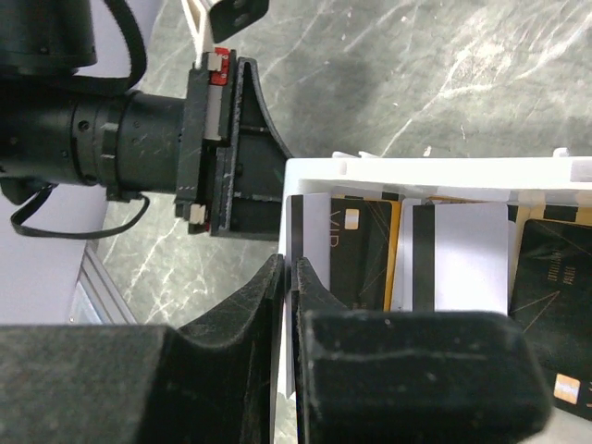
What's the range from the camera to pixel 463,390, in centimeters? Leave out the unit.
2.9

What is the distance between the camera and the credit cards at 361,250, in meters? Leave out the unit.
0.204

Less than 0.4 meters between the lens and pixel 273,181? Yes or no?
Yes.

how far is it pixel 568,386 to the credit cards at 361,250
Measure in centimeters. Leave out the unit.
11.4

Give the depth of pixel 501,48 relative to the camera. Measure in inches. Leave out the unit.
7.7

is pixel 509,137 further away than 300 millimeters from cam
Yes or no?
No.

